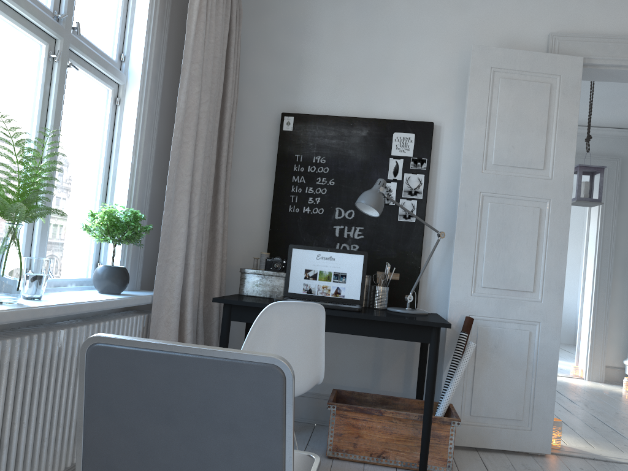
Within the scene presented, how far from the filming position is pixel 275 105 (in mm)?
3498

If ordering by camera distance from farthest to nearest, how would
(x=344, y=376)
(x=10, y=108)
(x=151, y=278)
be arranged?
1. (x=344, y=376)
2. (x=151, y=278)
3. (x=10, y=108)

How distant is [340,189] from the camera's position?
3.36 meters

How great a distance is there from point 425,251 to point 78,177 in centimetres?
199

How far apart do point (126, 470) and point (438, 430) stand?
6.39 feet

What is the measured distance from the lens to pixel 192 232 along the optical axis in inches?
109

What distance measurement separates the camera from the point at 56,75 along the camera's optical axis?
2.13m

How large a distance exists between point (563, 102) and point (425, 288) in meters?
1.36

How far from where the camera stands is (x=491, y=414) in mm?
3122

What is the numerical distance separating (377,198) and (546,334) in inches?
51.1

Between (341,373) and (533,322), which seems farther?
(341,373)

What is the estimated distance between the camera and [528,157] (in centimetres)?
318

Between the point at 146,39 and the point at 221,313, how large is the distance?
5.22ft

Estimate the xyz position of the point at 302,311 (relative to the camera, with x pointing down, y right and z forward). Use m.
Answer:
(0.26, -0.05, 2.13)

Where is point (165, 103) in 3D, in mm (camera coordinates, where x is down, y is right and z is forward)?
(-774, -814, 2975)

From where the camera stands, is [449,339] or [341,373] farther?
[341,373]

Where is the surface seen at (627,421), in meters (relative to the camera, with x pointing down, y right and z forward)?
(1.37, 2.44, 4.22)

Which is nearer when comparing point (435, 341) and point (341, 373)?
point (435, 341)

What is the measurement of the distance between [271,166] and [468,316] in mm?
1521

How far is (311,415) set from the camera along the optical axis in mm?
3360

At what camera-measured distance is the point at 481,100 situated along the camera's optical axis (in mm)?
3179

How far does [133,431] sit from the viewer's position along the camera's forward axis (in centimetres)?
107

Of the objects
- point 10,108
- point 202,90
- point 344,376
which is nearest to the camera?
point 10,108
